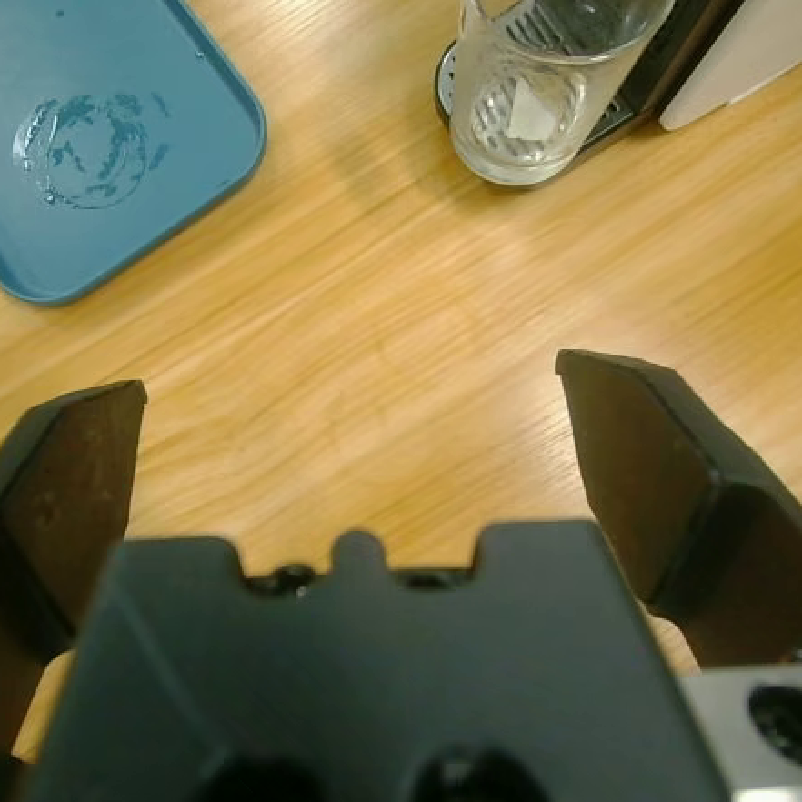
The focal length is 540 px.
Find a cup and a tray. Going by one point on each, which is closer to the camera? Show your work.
Cup: pixel (561, 22), depth ≈ 25.9 cm
Tray: pixel (68, 102), depth ≈ 30.4 cm
Comparison: 25.9 < 30.4
Closer to the camera: cup
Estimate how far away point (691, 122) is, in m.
0.285
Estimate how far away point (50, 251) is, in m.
0.296
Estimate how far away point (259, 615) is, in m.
0.050
